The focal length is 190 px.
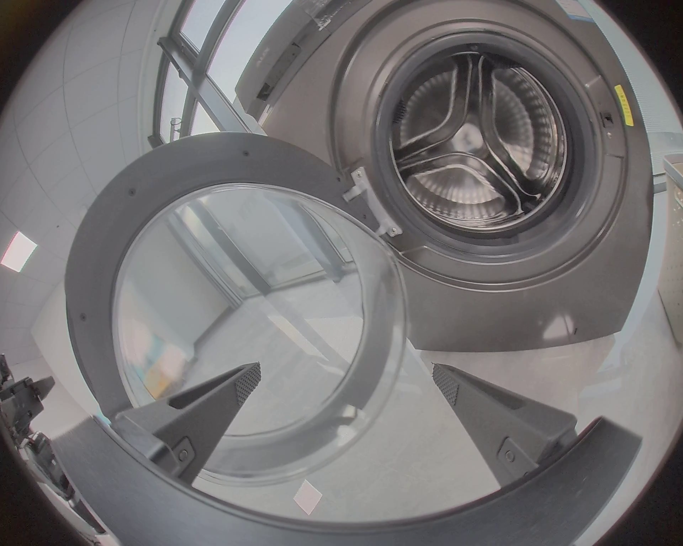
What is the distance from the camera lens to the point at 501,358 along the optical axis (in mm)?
344

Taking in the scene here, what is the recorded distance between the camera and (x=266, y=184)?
7.26 inches

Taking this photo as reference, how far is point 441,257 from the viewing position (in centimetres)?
29.2

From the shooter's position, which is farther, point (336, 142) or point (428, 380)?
point (428, 380)

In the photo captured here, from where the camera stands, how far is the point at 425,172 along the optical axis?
45.8 centimetres

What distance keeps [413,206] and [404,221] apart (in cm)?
2.9

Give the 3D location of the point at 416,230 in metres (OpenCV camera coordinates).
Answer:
(0.122, -0.070, 0.285)

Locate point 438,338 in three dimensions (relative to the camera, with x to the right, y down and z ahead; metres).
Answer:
(0.250, 0.168, 0.428)

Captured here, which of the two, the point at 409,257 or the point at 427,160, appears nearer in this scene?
the point at 409,257

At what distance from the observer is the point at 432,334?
42.8cm

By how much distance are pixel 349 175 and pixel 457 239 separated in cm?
20.5

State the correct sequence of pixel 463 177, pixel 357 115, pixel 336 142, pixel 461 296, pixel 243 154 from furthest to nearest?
pixel 463 177 > pixel 461 296 > pixel 336 142 > pixel 357 115 > pixel 243 154

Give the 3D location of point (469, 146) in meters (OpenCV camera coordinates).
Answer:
(0.320, -0.320, 0.349)

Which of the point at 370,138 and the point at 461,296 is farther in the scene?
the point at 461,296

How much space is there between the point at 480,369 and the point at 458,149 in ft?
1.856

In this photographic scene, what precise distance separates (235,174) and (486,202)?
1.846 feet

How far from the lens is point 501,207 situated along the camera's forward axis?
0.387 m

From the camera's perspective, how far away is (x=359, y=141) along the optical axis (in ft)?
0.763

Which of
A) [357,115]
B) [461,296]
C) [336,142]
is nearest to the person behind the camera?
[357,115]

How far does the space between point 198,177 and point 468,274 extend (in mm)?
404

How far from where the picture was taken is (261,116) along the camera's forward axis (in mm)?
257

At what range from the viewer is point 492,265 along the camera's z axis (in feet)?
0.806

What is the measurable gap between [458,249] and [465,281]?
6.9cm
